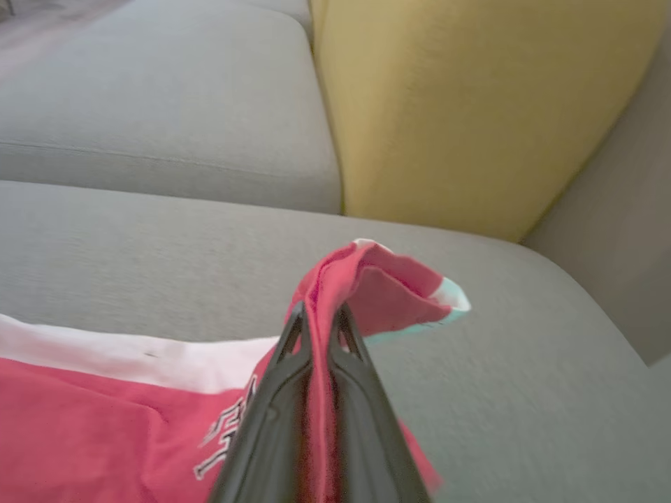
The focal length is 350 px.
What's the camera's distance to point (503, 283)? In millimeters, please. 387 millimeters, roughly.
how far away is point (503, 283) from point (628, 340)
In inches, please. About 7.2 inches apart.
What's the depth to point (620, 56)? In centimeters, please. It's roughly 37.6 centimeters from the lens.
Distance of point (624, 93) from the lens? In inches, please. Point (624, 93) sits about 15.9 inches away.
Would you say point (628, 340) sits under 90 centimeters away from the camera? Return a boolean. true
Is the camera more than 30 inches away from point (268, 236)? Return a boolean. false
